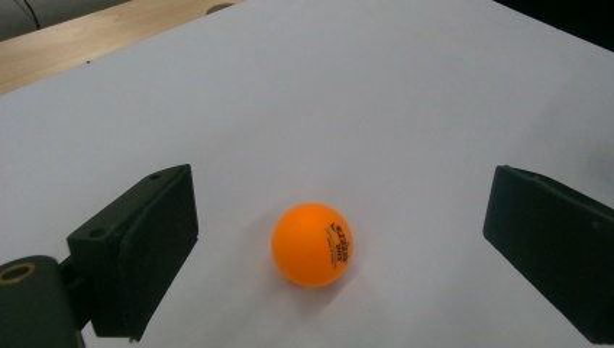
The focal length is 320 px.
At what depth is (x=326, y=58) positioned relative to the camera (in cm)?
27.4

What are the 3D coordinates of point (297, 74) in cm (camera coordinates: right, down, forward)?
(-0.8, -8.2, 25.9)

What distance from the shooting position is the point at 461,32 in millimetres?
319

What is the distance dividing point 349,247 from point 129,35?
0.983ft

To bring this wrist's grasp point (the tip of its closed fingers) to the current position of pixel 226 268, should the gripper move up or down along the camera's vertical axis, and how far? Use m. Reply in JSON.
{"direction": "down", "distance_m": 0.042}

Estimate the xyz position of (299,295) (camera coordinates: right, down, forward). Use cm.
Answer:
(-0.4, 6.2, 16.1)

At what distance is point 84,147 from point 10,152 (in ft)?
0.135

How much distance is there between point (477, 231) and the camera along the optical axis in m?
0.192

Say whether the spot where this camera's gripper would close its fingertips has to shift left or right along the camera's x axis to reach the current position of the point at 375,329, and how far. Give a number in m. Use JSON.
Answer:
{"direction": "right", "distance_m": 0.024}

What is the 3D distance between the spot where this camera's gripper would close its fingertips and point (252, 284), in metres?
0.078

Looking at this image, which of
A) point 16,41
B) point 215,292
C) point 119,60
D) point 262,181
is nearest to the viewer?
point 215,292

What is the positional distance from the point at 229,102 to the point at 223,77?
0.028 metres

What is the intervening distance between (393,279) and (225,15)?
274 millimetres

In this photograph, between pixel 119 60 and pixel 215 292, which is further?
pixel 119 60

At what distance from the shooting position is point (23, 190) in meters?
0.178

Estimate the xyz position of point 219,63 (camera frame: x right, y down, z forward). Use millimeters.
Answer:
(-72, -91, 258)

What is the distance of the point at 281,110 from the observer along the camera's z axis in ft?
0.767

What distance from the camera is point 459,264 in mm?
179

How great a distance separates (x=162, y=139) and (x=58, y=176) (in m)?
0.062

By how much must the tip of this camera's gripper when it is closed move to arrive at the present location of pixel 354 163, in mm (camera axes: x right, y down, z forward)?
(22, -15, 100)

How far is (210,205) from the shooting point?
18.4 cm

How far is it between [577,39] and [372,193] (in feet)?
1.036

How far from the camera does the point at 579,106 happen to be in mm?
270

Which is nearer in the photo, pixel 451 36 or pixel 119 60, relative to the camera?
pixel 119 60

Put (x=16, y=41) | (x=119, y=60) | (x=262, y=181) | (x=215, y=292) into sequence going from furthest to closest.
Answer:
(x=16, y=41)
(x=119, y=60)
(x=262, y=181)
(x=215, y=292)

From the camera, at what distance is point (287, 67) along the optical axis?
263 millimetres

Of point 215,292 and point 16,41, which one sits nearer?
point 215,292
